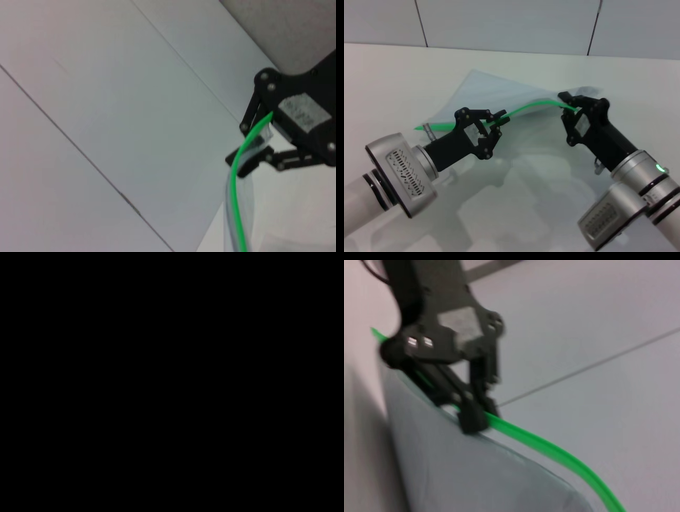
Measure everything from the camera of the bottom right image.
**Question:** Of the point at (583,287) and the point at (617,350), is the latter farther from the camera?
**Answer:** no

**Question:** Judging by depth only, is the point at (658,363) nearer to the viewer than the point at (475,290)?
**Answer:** yes

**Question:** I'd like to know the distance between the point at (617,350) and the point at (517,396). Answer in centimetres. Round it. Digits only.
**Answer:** 19

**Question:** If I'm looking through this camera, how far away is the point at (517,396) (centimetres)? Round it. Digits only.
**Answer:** 54

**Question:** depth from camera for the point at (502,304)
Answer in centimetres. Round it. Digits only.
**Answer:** 72

